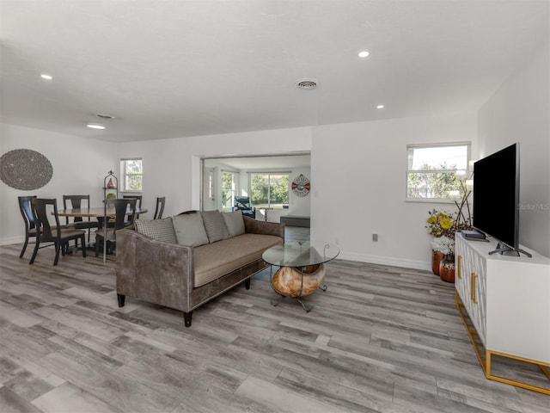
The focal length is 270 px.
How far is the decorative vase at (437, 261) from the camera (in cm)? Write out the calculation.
Opposite edges: (439, 251), (434, 274)
Real size ≈ 33.8 cm
Size in pixels = √((439 - 434)² + (274 - 251)²) = 24 px
Depth = focal length × real size / size in pixels = 270 × 33.8 / 24 = 380.2 cm
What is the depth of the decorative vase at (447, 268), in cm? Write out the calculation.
Opposite edges: (446, 254), (446, 282)
Real size ≈ 37.1 cm
Size in pixels = 282 - 254 = 28 px
Depth = focal length × real size / size in pixels = 270 × 37.1 / 28 = 357.8 cm
